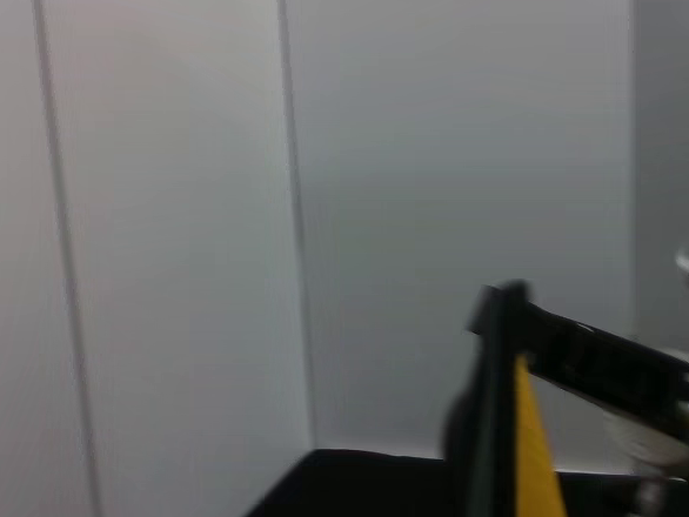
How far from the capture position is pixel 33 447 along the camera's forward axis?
1.658 ft

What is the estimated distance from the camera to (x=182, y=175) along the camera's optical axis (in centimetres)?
64.8

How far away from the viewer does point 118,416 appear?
0.581 metres

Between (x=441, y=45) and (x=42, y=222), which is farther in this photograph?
(x=441, y=45)

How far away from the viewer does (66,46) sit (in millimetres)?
523

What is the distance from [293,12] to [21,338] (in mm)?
471

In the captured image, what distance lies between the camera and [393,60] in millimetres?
782

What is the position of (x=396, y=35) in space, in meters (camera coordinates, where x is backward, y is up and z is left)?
(-0.776, 0.240, -0.056)

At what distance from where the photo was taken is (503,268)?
806 millimetres

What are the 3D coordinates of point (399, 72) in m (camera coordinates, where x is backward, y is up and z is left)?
(-0.783, 0.203, -0.059)

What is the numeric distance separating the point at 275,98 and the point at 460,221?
0.246 metres

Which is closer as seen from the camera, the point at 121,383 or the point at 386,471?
the point at 121,383

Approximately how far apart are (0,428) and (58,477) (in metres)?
0.069

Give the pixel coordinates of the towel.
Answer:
(536,472)

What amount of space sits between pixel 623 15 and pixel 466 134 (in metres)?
0.191

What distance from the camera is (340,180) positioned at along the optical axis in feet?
2.687

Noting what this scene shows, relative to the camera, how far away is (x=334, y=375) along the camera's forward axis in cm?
87.3

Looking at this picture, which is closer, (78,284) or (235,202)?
(78,284)
